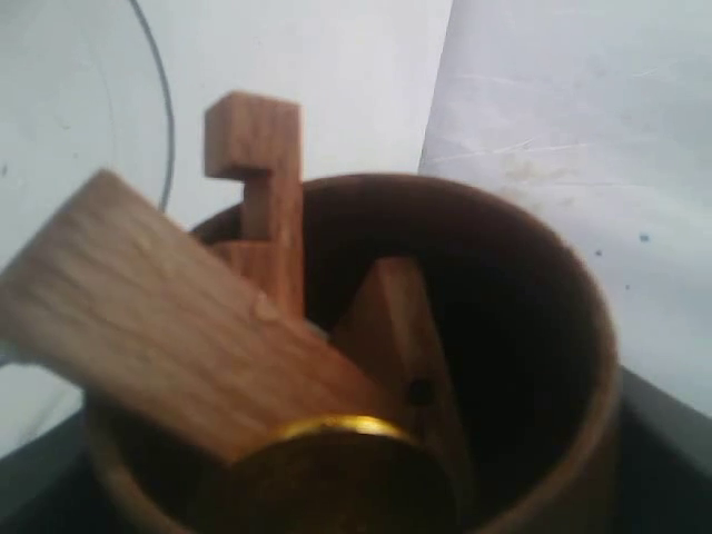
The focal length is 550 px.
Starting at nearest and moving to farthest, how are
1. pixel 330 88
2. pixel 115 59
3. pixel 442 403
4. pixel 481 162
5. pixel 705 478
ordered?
pixel 705 478 < pixel 442 403 < pixel 115 59 < pixel 330 88 < pixel 481 162

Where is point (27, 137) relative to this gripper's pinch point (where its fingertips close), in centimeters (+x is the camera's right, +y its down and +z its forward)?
(-15.0, -8.1, 13.1)

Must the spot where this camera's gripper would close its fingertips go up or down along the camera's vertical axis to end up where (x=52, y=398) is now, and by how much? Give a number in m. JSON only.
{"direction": "down", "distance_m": 0.040}

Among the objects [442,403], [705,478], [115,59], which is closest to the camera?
[705,478]

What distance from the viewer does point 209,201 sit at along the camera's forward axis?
1.174ft

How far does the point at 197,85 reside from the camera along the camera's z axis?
0.352 m

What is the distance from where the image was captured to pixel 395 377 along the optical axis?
9.4 cm

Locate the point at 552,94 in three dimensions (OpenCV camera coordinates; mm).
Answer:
(271, -202, 756)

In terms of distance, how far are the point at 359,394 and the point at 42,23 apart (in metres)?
0.262

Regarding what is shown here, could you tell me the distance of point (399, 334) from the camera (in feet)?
0.310

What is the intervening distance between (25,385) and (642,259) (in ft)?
2.004

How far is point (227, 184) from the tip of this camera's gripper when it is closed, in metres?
0.279

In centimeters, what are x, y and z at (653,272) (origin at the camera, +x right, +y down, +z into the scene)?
(33.5, 3.4, 62.1)

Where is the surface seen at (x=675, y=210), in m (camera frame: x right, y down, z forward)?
(0.368, -0.035, 0.634)

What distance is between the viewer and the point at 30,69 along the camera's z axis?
25.3 cm

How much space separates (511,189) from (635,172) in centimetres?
14.6

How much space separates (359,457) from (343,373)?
13 millimetres

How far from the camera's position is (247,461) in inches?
2.85

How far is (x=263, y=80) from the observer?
41.5 cm

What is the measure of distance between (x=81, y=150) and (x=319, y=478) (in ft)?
0.843

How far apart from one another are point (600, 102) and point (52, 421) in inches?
27.71

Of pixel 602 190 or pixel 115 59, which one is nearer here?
pixel 115 59

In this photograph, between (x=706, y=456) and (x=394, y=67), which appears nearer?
(x=706, y=456)

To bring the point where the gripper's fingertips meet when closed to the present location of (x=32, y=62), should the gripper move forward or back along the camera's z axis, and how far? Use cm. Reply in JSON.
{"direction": "forward", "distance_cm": 13.4}

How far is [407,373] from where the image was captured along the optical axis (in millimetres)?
94

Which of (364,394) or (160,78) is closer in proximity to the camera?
(364,394)

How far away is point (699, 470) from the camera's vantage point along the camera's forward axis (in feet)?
0.206
